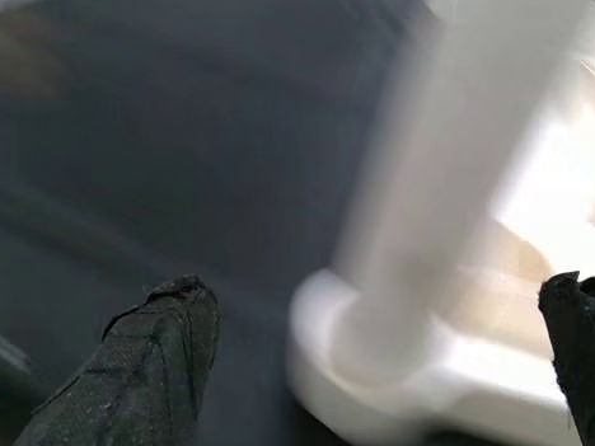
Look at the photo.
Euclidean the surface at [172, 327]–the surface at [195, 328] ... 0.010 m
closer one (the surface at [62, 414], the surface at [492, 107]) ... the surface at [62, 414]
distance from the surface at [62, 414] to the surface at [497, 64] ... 0.099 m
depth reading for the surface at [172, 327] ... 0.082 m
